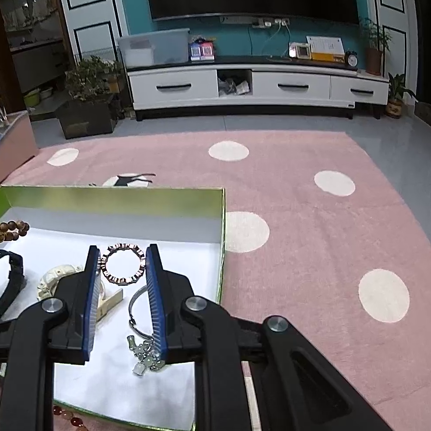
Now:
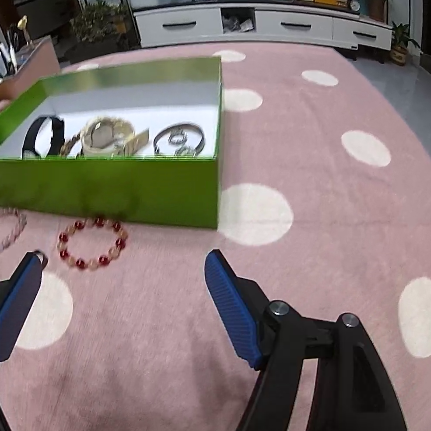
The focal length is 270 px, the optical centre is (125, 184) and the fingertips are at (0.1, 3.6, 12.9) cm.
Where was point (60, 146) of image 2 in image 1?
[18, 286]
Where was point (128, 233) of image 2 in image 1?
[88, 430]
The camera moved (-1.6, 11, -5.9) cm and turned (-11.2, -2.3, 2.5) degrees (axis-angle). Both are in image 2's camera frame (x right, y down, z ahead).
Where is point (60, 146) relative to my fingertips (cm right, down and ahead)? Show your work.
In image 1: (18, 286)
Lens distortion: too large to triangulate
Depth ≈ 33.9 cm
Right of the camera ≈ -8.4 cm
Down from the camera ≈ -4.9 cm
From the fingertips = (right, down, depth) - fingertips = (-8.4, -4.9, 33.9) - (0.1, 3.6, 12.9) = (-8.5, -8.5, 21.0) cm
Between the fingers? no
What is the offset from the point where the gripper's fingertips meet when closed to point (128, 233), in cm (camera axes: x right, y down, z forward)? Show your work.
In image 1: (88, 430)
Lens distortion: too large to triangulate
Depth ≈ 22.7 cm
Right of the camera = (x - centre x) * depth / focal length = (128 - 125) * 22.7 / 270 = 0.3 cm
Down from the camera = (y - centre y) * depth / focal length = (233 - 184) * 22.7 / 270 = 4.1 cm
From the fingertips = (right, down, depth) - fingertips = (0.3, 4.1, 22.7) - (0.1, 3.6, 12.9) = (0.2, 0.5, 9.8) cm
Between the fingers? no
